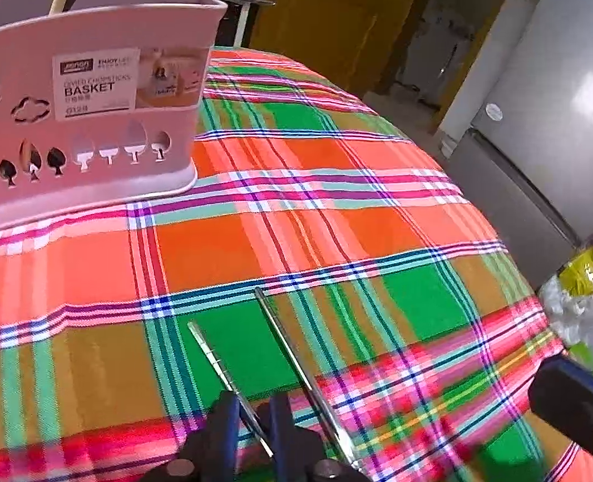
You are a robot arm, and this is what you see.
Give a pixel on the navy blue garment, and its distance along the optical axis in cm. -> I don't see a navy blue garment.
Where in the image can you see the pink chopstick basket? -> (65, 147)
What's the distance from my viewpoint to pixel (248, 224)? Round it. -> About 18 centimetres.
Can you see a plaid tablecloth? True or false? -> True.
